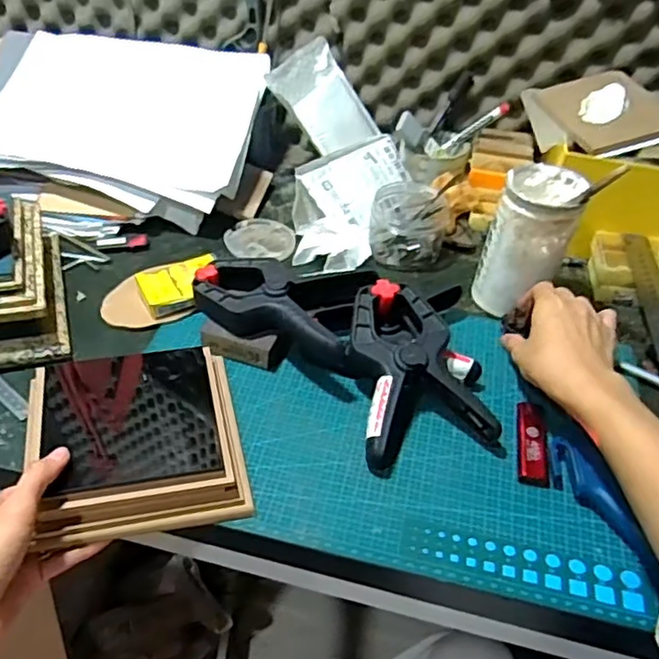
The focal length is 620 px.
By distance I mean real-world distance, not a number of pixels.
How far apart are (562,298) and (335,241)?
245 mm

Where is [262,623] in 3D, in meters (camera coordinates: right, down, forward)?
(-0.130, 0.561, 1.100)

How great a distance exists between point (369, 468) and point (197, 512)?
14.2 cm

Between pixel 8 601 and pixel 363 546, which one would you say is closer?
pixel 8 601

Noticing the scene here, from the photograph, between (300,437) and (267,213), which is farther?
(267,213)

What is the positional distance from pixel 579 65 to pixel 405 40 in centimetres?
20.0

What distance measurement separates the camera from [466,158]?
2.622 ft

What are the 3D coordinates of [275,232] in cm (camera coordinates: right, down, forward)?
(-6.7, -10.6, 72.9)

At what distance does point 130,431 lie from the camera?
4.297 feet

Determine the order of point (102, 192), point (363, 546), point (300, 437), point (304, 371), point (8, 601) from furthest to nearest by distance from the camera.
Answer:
point (102, 192), point (304, 371), point (300, 437), point (363, 546), point (8, 601)

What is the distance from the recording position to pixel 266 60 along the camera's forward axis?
0.80 meters

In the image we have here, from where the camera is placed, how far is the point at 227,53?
0.81 m

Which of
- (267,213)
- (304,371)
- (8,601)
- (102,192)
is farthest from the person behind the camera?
(267,213)

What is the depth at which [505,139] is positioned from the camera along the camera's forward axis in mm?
815

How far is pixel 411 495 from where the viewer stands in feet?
1.56

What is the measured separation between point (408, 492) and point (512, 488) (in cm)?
8.4

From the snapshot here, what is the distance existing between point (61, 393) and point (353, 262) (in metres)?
1.05

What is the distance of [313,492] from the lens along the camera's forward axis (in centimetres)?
46.8

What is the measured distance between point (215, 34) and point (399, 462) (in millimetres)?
616

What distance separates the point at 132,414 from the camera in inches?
50.85

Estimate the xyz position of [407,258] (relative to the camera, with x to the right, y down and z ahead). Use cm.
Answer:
(8.2, -7.2, 69.8)

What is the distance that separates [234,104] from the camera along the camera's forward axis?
0.77 m

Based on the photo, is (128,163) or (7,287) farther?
(128,163)
